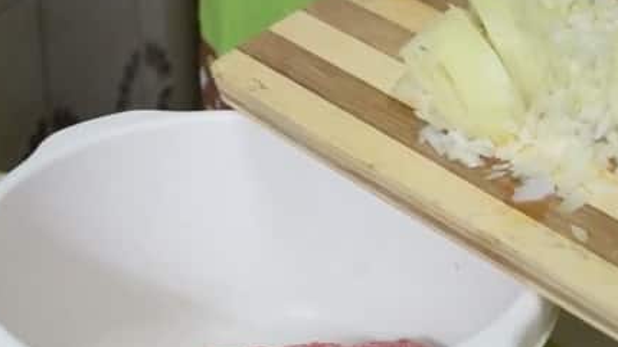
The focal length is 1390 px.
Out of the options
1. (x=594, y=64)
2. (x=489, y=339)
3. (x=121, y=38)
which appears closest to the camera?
(x=489, y=339)

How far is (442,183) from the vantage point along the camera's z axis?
1.91 ft

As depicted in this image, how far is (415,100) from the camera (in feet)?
2.06

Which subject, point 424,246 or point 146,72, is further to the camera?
point 146,72

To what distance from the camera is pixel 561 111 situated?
0.60 metres

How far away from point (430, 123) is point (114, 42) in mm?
861

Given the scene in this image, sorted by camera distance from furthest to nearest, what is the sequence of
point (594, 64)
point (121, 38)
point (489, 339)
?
point (121, 38), point (594, 64), point (489, 339)

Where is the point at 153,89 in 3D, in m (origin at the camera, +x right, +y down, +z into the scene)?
(-0.17, -0.09, 1.51)

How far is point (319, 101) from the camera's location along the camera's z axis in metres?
0.64

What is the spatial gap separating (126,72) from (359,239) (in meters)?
0.83

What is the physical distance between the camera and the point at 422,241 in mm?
651

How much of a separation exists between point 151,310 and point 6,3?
23.7 inches

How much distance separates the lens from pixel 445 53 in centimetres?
61

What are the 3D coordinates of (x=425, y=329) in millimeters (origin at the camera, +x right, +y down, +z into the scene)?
(55, 74, 657)

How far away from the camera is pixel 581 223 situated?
55 centimetres

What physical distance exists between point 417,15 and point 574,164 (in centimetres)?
14

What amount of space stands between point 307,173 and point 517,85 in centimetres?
12

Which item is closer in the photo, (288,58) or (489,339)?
(489,339)

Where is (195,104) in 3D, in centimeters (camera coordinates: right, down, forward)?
(-13, -8, 155)

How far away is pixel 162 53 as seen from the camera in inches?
59.2

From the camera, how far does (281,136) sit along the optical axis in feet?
2.09

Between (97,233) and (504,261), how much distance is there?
0.22 m

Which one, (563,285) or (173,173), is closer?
(563,285)
